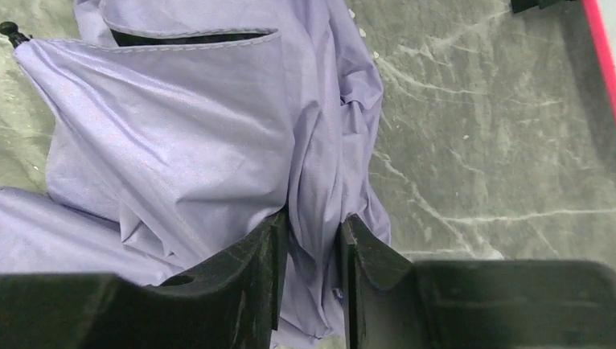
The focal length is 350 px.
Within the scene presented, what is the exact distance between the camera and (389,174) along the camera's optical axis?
0.195 metres

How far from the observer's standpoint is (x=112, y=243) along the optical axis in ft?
0.460

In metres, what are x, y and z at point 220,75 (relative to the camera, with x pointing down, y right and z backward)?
(-0.026, -0.023, -0.094)

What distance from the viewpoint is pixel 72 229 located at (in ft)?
0.450

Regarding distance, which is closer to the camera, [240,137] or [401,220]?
[240,137]

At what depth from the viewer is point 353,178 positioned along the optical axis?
12.6 centimetres

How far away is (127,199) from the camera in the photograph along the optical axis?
108 millimetres

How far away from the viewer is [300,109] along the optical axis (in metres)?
0.111

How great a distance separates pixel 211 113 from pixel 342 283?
2.82 inches

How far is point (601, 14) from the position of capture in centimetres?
17.3

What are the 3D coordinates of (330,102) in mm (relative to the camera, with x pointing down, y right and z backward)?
(-24, 8, -117)

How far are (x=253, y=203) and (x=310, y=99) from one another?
1.49 inches

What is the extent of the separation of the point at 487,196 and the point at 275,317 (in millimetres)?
162

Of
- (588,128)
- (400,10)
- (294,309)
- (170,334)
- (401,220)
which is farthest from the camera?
(588,128)

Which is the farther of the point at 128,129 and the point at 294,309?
the point at 294,309

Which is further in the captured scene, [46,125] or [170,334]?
[46,125]

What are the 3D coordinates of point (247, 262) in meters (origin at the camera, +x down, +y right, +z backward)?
(0.021, -0.015, -0.086)

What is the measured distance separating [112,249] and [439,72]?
7.16 inches

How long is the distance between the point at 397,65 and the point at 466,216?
4.06 inches

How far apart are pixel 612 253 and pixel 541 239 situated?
7.4 centimetres

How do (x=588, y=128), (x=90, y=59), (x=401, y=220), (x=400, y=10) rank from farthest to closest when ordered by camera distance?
(x=588, y=128), (x=401, y=220), (x=400, y=10), (x=90, y=59)

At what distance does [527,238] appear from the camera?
8.97 inches

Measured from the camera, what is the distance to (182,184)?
3.97 inches
